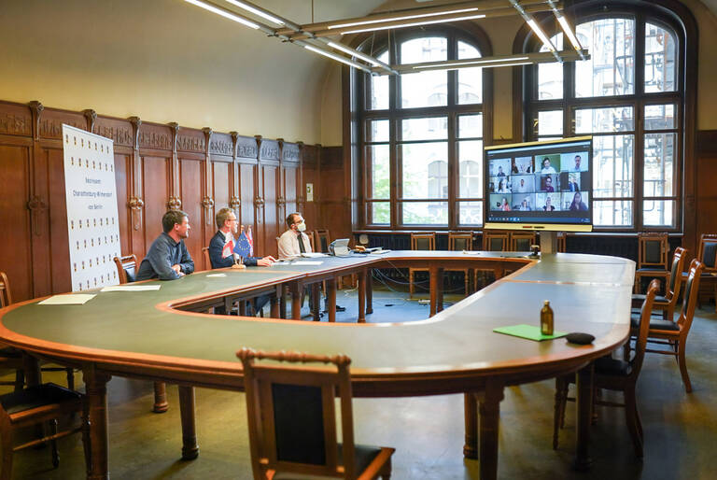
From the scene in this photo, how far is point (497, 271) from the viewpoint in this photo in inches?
257

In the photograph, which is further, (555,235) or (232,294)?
(555,235)

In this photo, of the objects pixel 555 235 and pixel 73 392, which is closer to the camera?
pixel 73 392

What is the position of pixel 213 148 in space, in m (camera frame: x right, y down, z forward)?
(-1.86, -1.17, 7.89)

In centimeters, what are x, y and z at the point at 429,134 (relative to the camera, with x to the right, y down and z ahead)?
(114, -169, 982)

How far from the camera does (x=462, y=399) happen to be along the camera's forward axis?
432 centimetres

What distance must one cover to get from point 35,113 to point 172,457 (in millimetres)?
3779

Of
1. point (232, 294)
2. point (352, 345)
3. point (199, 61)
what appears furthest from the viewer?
point (199, 61)

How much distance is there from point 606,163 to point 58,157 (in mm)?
7165

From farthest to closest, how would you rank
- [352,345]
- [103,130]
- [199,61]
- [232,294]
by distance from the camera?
[199,61] > [103,130] > [232,294] > [352,345]

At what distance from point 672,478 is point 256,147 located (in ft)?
22.6

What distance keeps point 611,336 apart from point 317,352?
4.19 feet

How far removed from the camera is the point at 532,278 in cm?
478

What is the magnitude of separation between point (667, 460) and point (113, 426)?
126 inches

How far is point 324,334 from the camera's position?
2.76 meters

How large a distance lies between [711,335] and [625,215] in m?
3.08

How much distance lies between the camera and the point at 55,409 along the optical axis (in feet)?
9.36

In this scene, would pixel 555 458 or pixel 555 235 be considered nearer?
pixel 555 458

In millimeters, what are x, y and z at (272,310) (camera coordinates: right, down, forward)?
(-719, 587, 5121)

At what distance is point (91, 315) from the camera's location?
334cm

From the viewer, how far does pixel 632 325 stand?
172 inches

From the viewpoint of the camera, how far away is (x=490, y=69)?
917 cm

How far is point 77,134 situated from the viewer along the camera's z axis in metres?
5.36
